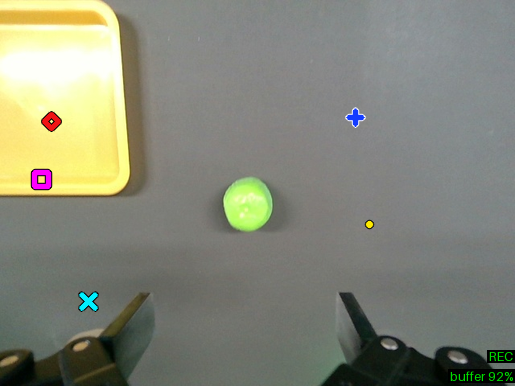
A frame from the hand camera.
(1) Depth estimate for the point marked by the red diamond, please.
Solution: 464 mm
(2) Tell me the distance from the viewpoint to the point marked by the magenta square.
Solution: 477 mm
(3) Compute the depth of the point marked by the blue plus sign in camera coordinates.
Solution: 465 mm
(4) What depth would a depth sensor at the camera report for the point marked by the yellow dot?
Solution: 495 mm
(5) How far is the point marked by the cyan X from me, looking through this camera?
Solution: 519 mm
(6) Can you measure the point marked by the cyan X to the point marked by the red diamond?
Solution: 296 mm
